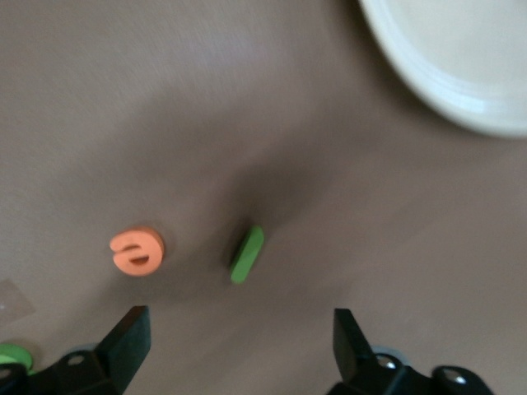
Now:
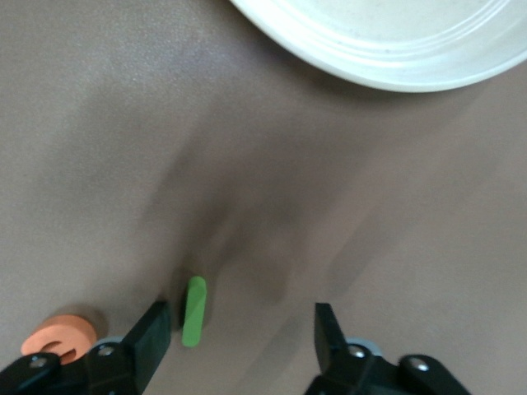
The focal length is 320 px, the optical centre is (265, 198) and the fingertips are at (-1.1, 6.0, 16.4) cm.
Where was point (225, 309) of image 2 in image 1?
[270, 262]
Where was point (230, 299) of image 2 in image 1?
[279, 256]
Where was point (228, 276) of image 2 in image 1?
[281, 235]
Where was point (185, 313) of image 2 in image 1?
[240, 256]
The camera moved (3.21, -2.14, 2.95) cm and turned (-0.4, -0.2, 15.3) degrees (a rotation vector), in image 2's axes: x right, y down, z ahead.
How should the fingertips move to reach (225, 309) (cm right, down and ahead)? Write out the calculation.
In image 1: (270, 262)
Lens distortion: small
Corrected for the turn = (270, 262) rotated by (0.4, 0.2, -15.3) degrees = (287, 256)
Parallax in x = 287 - 225 = 62 px
Pixels from centre = 287 - 265 = 22 px
Depth = (focal length * move right - pixels from centre * move ahead) / parallax = (320 * 3.21 - 22 * 2.95) / 62 = (1027.2 - 64.9) / 62 = 962.3 / 62 = 15.5 cm
Right of the camera = (x - centre x) * depth / focal length = (225 - 265) * 15.5 / 320 = -1.9 cm
Down from the camera = (y - centre y) * depth / focal length = (309 - 198) * 15.5 / 320 = 5.4 cm
From the fingertips = (right, down, depth) - fingertips = (-1.9, 5.4, 15.5) - (-1.1, 6.0, 16.4) = (-0.8, -0.6, -0.9) cm
Between the fingers? yes
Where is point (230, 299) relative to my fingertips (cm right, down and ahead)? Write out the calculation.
In image 1: (279, 256)
Lens distortion: small
Corrected for the turn = (279, 256) rotated by (0.4, 0.2, -15.3) degrees = (295, 248)
Parallax in x = 295 - 230 = 65 px
Pixels from centre = 295 - 265 = 30 px
Depth = (focal length * move right - pixels from centre * move ahead) / parallax = (320 * 3.21 - 30 * 2.95) / 65 = (1027.2 - 88.5) / 65 = 938.7 / 65 = 14.4 cm
Right of the camera = (x - centre x) * depth / focal length = (230 - 265) * 14.4 / 320 = -1.6 cm
Down from the camera = (y - centre y) * depth / focal length = (299 - 198) * 14.4 / 320 = 4.5 cm
From the fingertips = (right, down, depth) - fingertips = (-1.6, 4.5, 14.4) - (-1.1, 6.0, 16.4) = (-0.5, -1.5, -2.0) cm
Between the fingers? maybe
